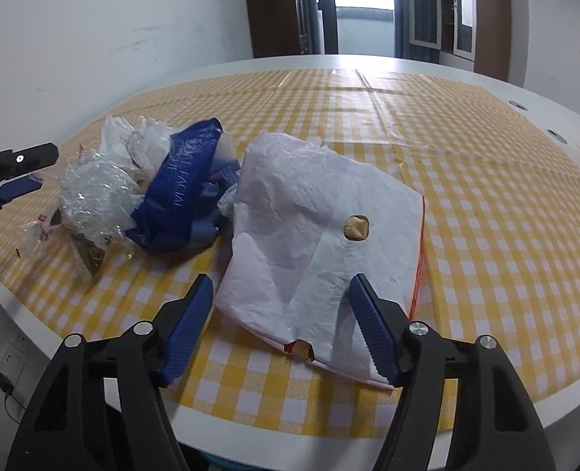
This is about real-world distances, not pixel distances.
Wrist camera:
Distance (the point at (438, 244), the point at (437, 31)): 3.28m
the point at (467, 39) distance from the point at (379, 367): 2.73m
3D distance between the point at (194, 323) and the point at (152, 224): 0.08m
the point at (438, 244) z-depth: 0.16m
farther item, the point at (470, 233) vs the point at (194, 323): the point at (470, 233)
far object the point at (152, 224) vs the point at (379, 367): the point at (152, 224)
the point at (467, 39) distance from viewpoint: 1.41m
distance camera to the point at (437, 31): 1.89m
